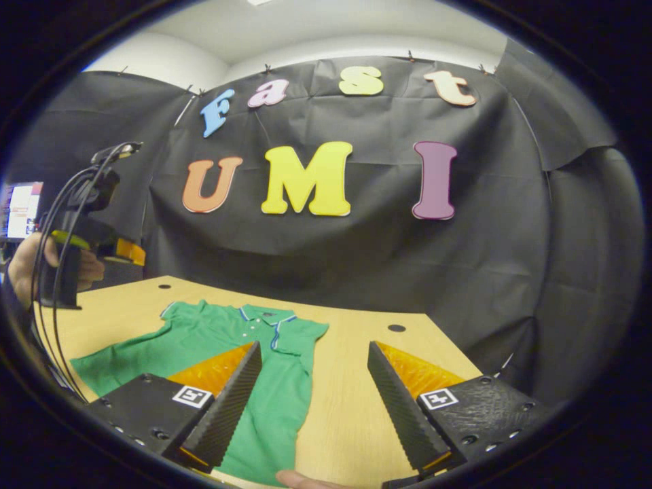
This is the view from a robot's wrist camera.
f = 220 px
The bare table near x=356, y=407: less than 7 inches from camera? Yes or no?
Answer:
no
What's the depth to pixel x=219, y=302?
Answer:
25.4 inches
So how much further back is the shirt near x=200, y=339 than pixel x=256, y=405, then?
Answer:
6.3 inches
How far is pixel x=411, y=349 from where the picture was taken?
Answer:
17.8 inches
